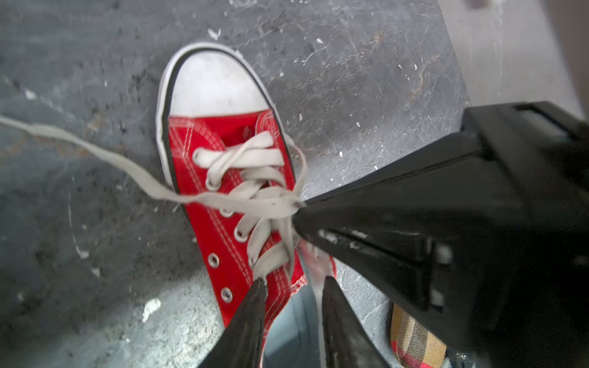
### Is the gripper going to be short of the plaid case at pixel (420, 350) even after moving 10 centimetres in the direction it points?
No

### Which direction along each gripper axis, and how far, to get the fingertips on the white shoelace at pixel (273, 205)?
Left: 1.0 centimetres; up: 3.1 centimetres; forward: 2.1 centimetres

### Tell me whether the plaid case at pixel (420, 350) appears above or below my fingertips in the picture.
Below

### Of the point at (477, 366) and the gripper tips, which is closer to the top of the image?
The gripper tips

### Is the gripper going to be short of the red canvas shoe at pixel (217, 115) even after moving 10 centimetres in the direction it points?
No

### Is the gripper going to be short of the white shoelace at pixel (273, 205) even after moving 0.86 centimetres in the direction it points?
Yes

